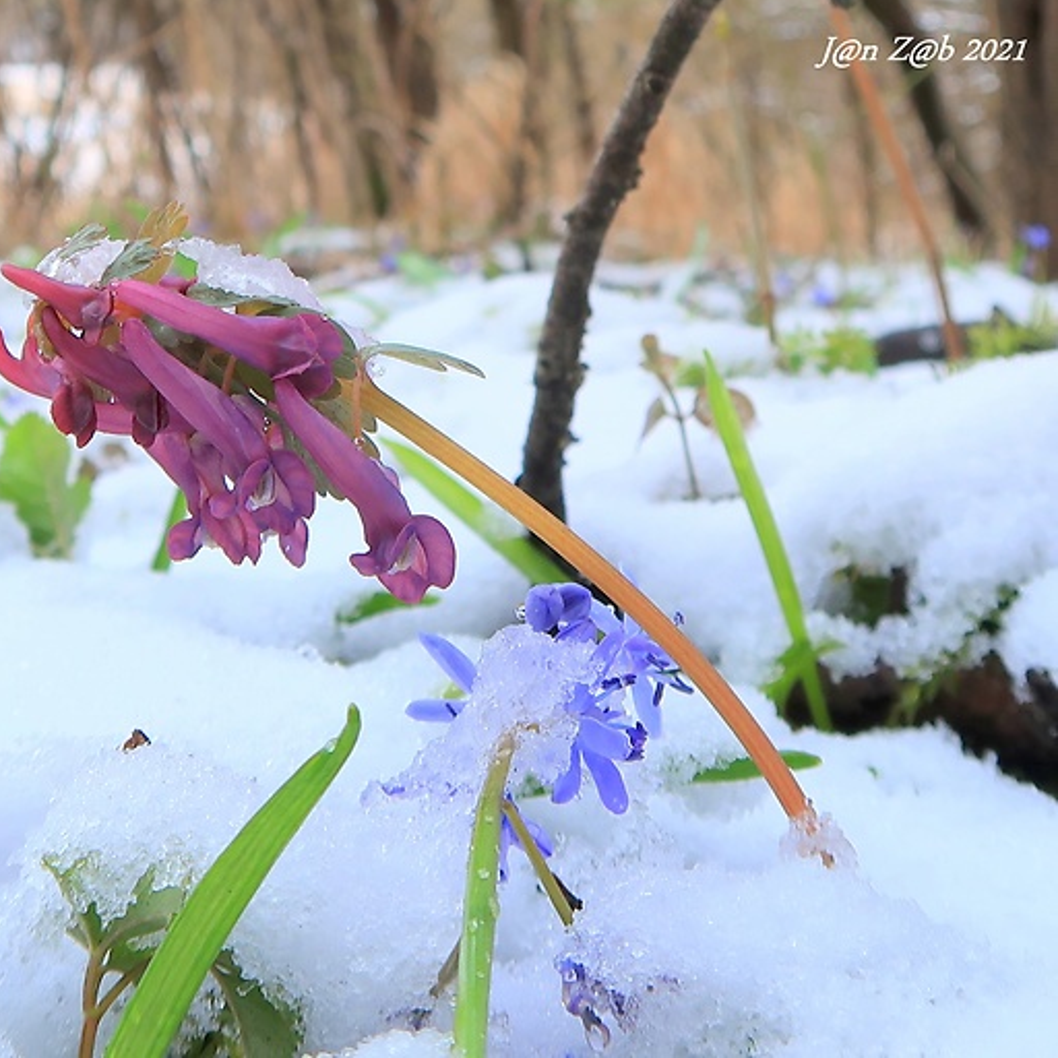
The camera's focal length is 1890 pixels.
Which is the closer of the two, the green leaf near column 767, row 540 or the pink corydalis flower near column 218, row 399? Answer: the pink corydalis flower
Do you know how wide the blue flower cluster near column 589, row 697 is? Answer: ~26mm
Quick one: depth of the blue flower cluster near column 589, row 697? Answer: ~190mm
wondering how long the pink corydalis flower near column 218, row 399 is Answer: ~51mm
